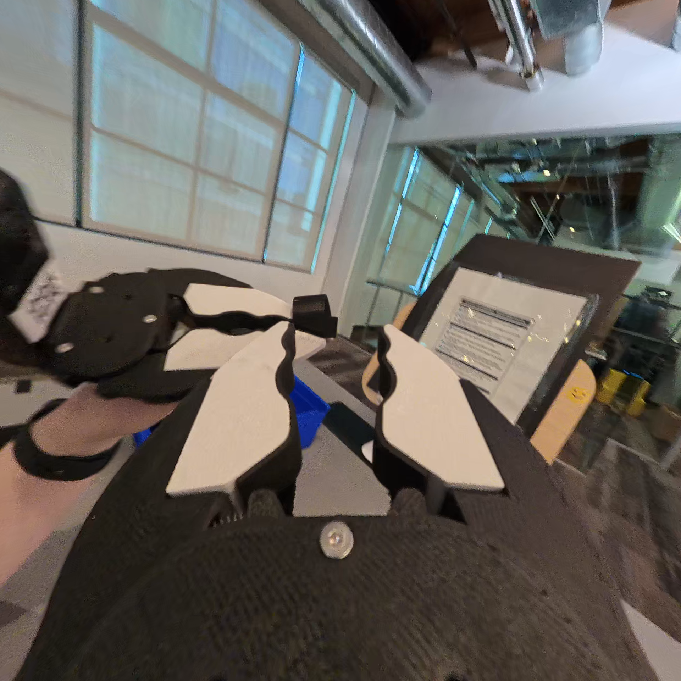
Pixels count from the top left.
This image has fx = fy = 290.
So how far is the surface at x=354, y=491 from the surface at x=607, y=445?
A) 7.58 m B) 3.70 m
B) 3.70 m
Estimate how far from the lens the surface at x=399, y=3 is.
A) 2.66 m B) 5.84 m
A) 2.66 m
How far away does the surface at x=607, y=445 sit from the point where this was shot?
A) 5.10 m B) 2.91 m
B) 2.91 m
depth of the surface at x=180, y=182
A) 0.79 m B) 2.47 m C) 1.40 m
B) 2.47 m
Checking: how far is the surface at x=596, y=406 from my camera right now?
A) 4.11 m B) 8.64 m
A) 4.11 m
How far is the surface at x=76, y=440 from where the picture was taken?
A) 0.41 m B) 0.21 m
B) 0.21 m
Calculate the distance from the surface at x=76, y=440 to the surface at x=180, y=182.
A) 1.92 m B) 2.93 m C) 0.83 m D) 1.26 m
B) 2.93 m
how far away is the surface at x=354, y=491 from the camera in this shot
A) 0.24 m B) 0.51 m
B) 0.51 m
